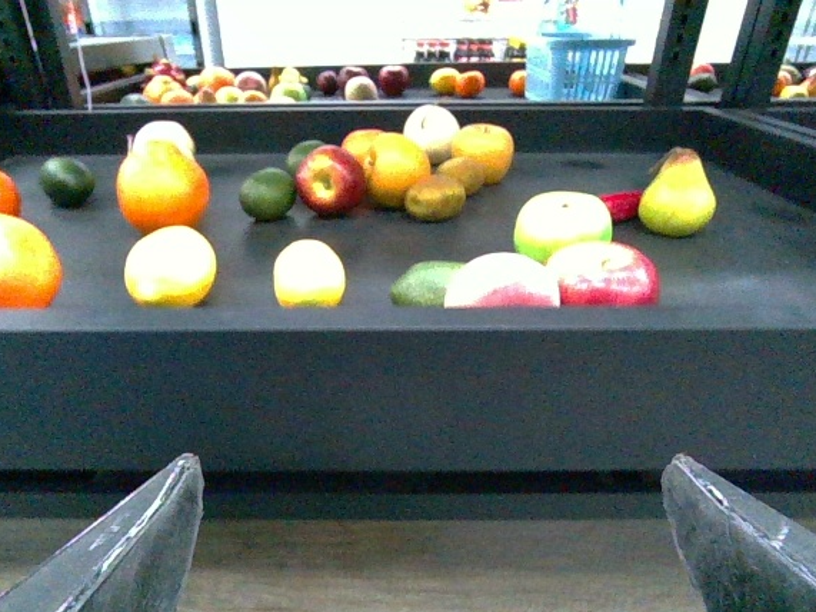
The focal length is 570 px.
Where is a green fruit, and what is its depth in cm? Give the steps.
Pixel: (65, 179)
Edge pixels: (46, 160), (84, 199)
Apparent size = √((84 − 46)² + (199 − 160)²) = 54 px
Real size ≈ 6.7 cm
Distance from the camera = focal length × real size / apparent size = 570 × 6.7 / 54 = 70.7 cm
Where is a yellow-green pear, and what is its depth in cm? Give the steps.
Pixel: (678, 199)
Edge pixels: (652, 180), (714, 212)
Apparent size = √((714 − 652)² + (212 − 180)²) = 70 px
Real size ≈ 7.4 cm
Distance from the camera = focal length × real size / apparent size = 570 × 7.4 / 70 = 60.3 cm
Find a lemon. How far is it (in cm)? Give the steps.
Pixel: (163, 285)
Edge pixels: (125, 266), (216, 266)
Apparent size = 216 − 125 = 91 px
Real size ≈ 7.2 cm
Distance from the camera = focal length × real size / apparent size = 570 × 7.2 / 91 = 45.1 cm
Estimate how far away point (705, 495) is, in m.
0.088
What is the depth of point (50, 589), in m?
0.067
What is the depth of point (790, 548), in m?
0.073
